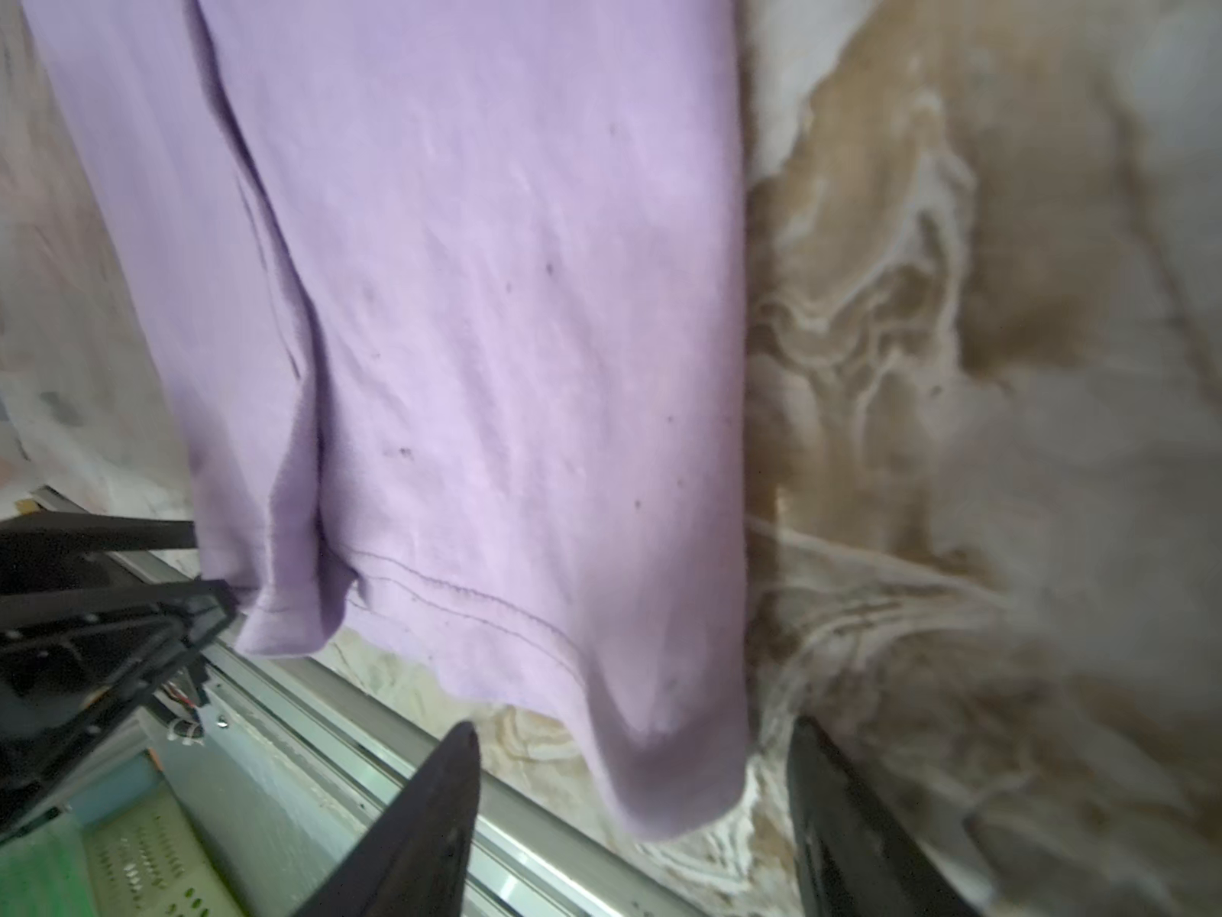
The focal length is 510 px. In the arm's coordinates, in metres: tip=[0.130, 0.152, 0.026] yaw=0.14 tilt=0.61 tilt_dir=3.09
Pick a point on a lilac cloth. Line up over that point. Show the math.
Lilac cloth: at (425, 218)
Going straight down, the gripper lands at: (630, 745)
Gap right in the picture ≈ -0.051 m
Gap up in the picture ≈ 0.085 m
Picture right, in the arm's axes = (cos(yaw), sin(yaw)) = (cos(0.14), sin(0.14)) = (0.990, 0.140)
Picture up, in the arm's axes = (-sin(yaw), cos(yaw)) = (-0.140, 0.990)
Move = gap right · picture right + gap up · picture up = -0.051 · (0.990, 0.140) + 0.085 · (-0.140, 0.990) = (-0.062, 0.077) m
New position = tip + move = (0.130, 0.152) + (-0.062, 0.077) = (0.068, 0.229) m
Length of the move = √((-0.062)² + 0.077²) = 0.099 m
Lined up before moving (within 0.02 m)? 0.099 ≥ 0.02, so no
